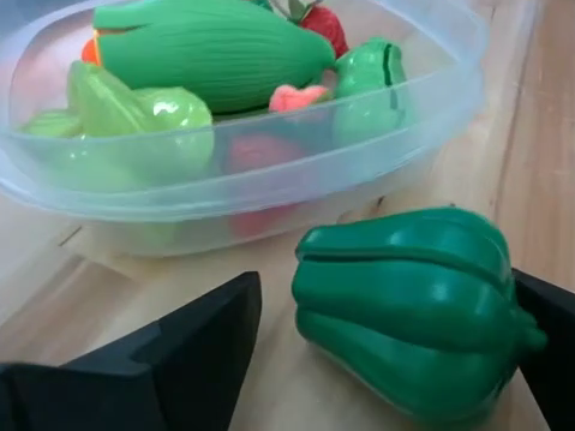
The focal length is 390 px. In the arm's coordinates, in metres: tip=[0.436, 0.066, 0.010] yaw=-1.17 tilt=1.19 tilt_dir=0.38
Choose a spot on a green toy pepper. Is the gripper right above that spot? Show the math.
Green toy pepper: at (402, 312)
Where the gripper would land: (376, 287)
Gap right in the image ≈ 0.001 m
Gap up in the image ≈ -0.022 m
Image right, in the arm's axes = (cos(yaw), sin(yaw)) = (cos(-1.17), sin(-1.17)) = (0.390, -0.921)
Image up, in the arm's axes = (-sin(yaw), cos(yaw)) = (0.921, 0.390)
Move = gap right * image right + gap up * image up = 0.001 * (0.390, -0.921) + (-0.022) * (0.921, 0.390) = (-0.020, -0.010) m
Target = tip + move = (0.436, 0.066) + (-0.020, -0.010) = (0.416, 0.056) m
Length of the move = sqrt((-0.020)^2 + (-0.010)^2) = 0.022 m
Lined up (within 0.02 m)? 0.022 >= 0.02, so no
